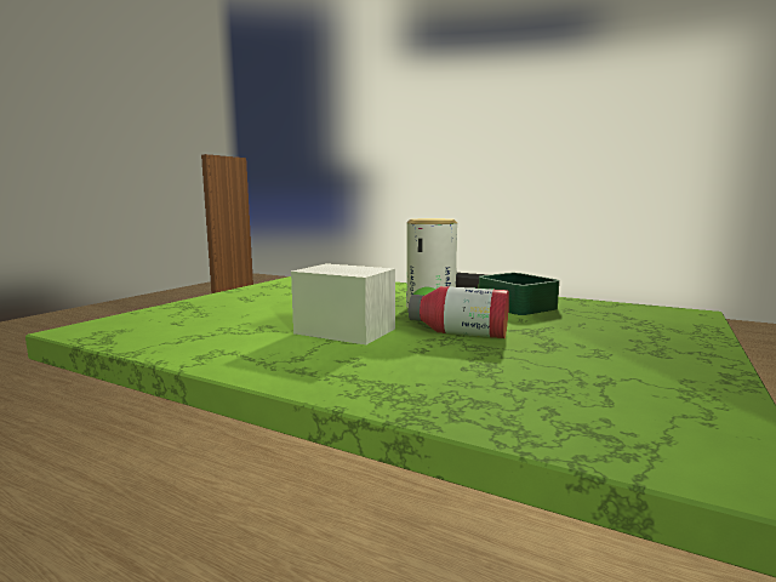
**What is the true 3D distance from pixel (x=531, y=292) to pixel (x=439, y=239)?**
5.5 inches

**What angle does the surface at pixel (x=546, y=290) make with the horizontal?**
89 degrees

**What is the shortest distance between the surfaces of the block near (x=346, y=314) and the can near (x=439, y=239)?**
2.9 inches

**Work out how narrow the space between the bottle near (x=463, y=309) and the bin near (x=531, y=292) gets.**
3.4 inches

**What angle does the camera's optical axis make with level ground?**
11 degrees

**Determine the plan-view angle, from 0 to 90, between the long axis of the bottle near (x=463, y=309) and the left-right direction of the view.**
19 degrees

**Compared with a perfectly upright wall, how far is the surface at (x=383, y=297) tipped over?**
0 degrees

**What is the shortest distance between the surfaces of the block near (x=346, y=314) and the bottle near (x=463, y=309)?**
0.7 inches

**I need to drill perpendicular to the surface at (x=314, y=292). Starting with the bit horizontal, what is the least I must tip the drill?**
0 degrees

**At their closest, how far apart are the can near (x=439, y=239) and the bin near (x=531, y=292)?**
1.8 inches

